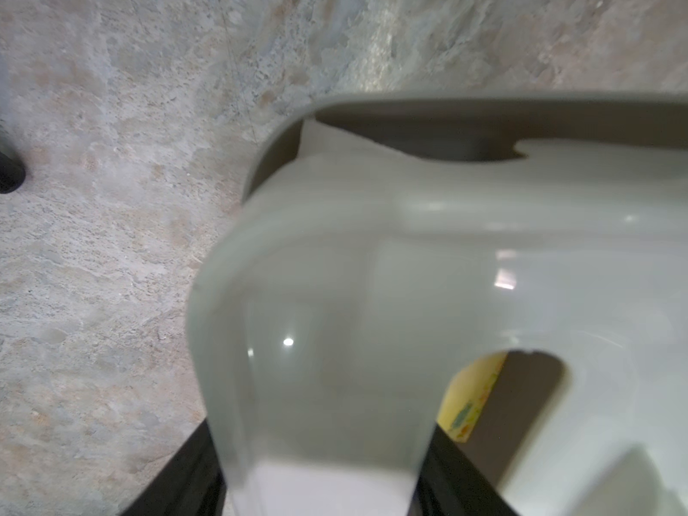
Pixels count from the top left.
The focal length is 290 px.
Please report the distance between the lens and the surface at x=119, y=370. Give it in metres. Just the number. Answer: 0.179
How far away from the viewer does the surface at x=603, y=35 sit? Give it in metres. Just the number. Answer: 0.140
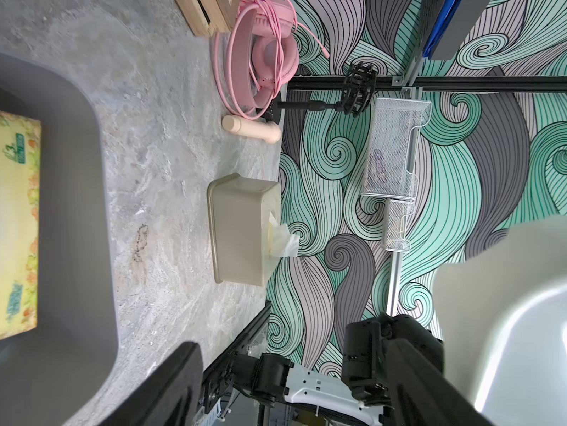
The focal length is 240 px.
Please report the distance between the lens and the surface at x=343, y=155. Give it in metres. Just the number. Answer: 0.804
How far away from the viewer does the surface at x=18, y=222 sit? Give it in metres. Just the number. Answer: 0.146
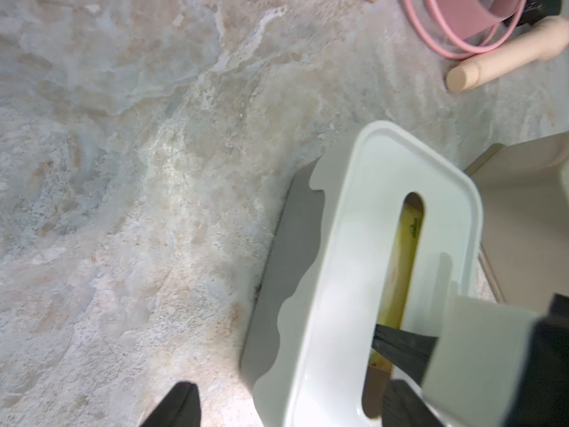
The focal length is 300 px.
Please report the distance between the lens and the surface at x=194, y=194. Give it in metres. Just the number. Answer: 0.220
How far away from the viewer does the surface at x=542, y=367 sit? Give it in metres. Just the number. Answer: 0.066
